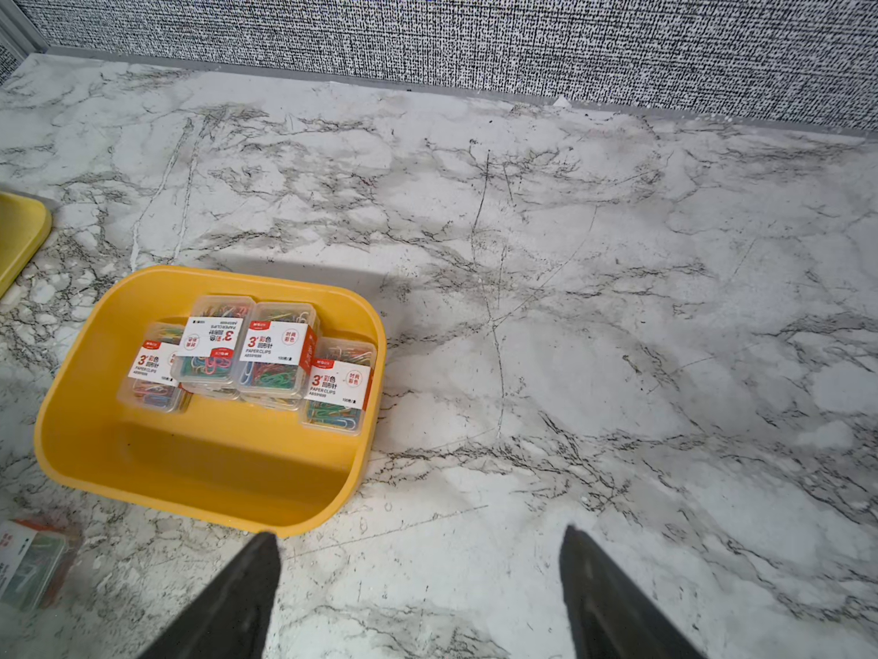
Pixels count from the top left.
How much reach is still needed along the approach axis to get level with the yellow box at 228,463? A rough figure will do. Say it as you would aloud.
Eighteen centimetres
Where does the yellow box at 228,463 sit laterally compared with the fingertips? A rough figure will do. Say it as you would aloud.
Left sixteen centimetres
